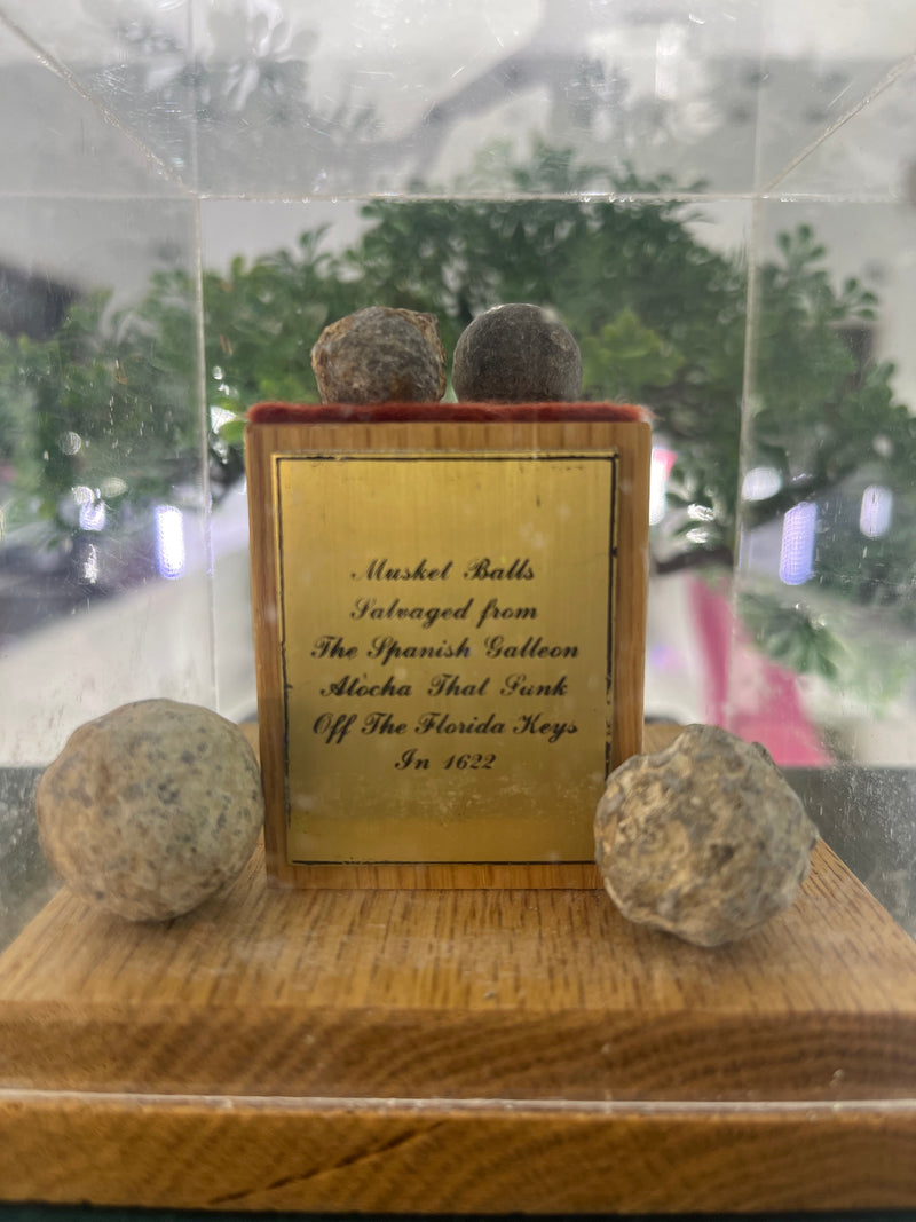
The wooden plaque frame width, in centimeters?
4.0 cm.

Is the brass plaque located at x=444, y=652's width bigger than 8 cm? Write 1 for yes and 0 for no.
0

Tell me the width of the round corroded ball located at x=151, y=807 in the real world. Give it in centimeters.
2.2 cm.

Would you mind estimating how wide the gray musket ball located at x=702, y=838 is, in centimeters?
2.0 cm.

In this picture, how far from the camera is the gray musket ball located at x=702, y=838, in centimeters?
10.8 cm.

